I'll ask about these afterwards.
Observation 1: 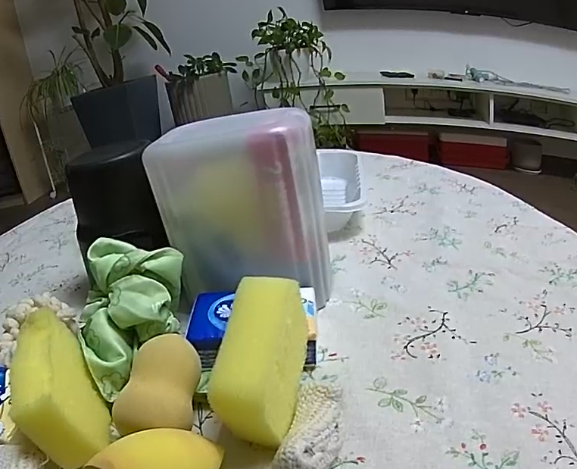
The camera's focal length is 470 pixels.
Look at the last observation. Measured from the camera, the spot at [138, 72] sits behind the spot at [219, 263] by 1892 millimeters.
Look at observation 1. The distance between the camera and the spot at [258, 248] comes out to 285 millimeters.
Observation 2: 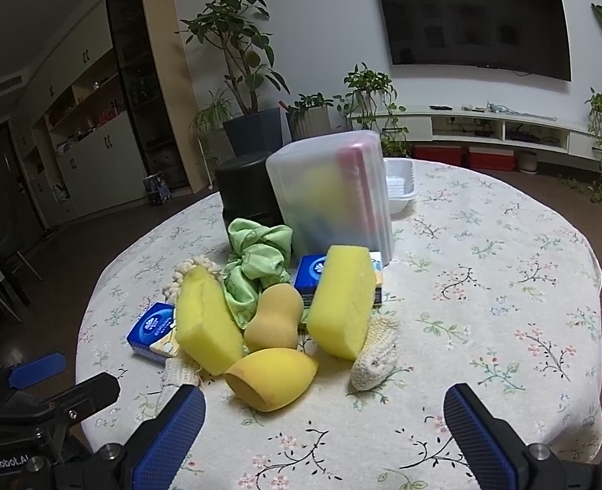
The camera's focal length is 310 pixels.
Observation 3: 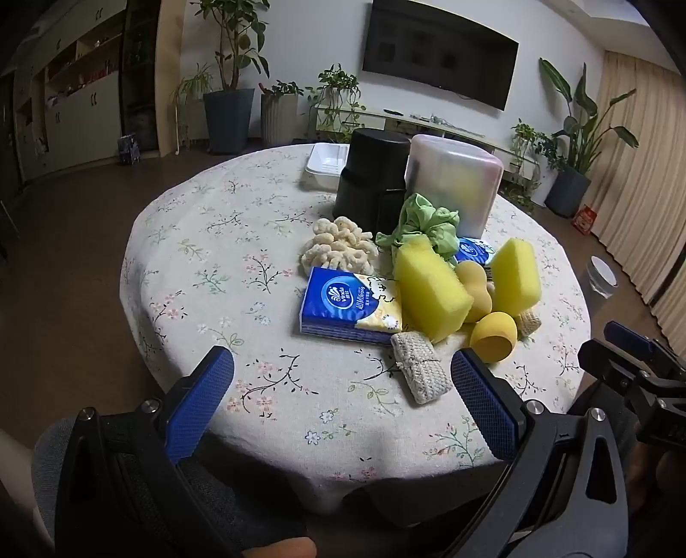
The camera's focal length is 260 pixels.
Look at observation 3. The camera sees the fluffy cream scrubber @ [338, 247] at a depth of 236 millimeters.
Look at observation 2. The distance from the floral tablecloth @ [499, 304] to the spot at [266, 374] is 194 millimeters.
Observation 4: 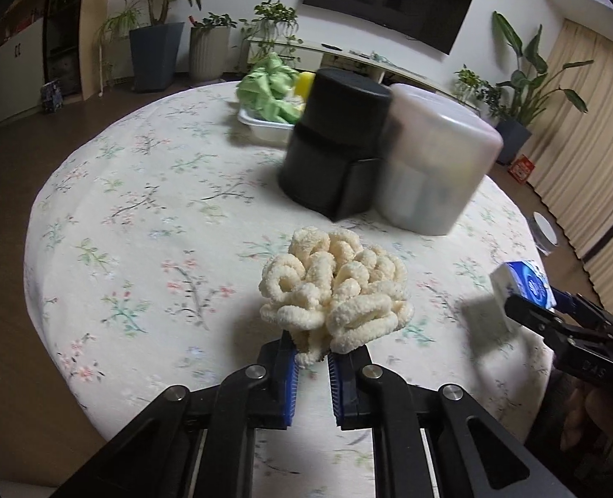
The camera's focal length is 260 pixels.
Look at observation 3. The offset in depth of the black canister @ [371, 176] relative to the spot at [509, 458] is 222 millimeters.
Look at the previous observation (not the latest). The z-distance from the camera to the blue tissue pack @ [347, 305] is 187 millimeters.
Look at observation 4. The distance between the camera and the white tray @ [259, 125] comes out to 258 millimeters.
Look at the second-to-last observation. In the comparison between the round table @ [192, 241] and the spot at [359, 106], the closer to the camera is the round table @ [192, 241].
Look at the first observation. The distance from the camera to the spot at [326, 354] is 263 millimeters.
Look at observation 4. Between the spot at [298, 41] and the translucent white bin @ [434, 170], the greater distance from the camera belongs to the spot at [298, 41].
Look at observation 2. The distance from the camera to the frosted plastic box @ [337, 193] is 267 millimeters.
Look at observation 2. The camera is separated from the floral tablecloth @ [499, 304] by 216 millimeters.
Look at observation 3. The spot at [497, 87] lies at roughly 1590 millimeters from the camera.
